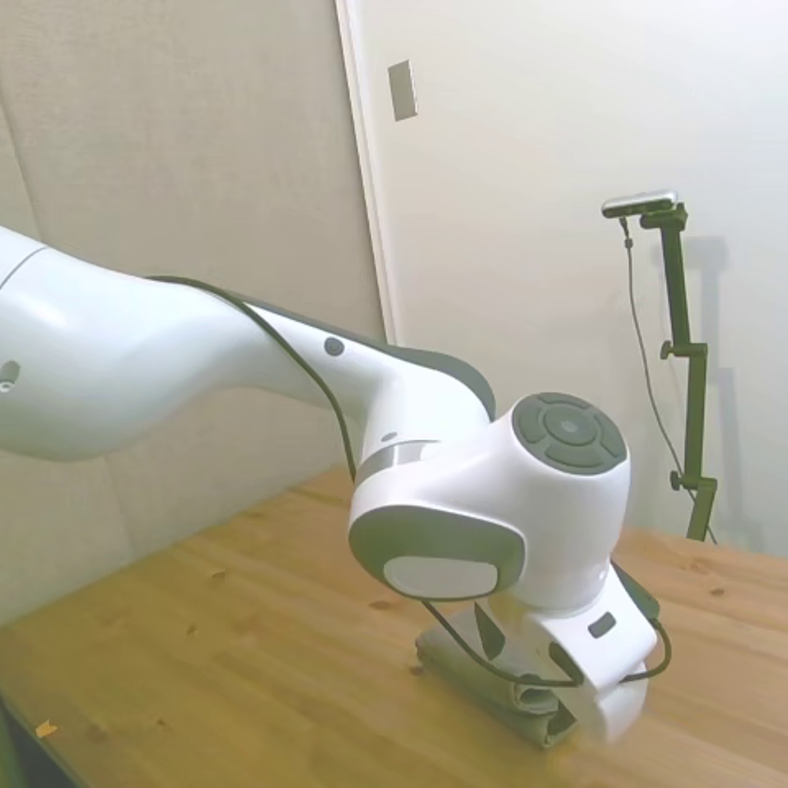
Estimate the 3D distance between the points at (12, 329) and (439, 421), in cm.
24.3
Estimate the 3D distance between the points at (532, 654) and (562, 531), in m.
0.186
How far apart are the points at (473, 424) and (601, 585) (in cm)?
14.3
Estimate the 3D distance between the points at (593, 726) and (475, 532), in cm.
21.4
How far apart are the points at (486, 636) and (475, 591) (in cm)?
23.0
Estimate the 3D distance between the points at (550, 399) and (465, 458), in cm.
6.4
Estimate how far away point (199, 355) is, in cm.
37.1
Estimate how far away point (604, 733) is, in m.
0.459
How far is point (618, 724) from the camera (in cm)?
45.3
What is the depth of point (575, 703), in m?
0.486
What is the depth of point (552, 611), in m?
0.437
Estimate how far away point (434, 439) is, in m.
0.415
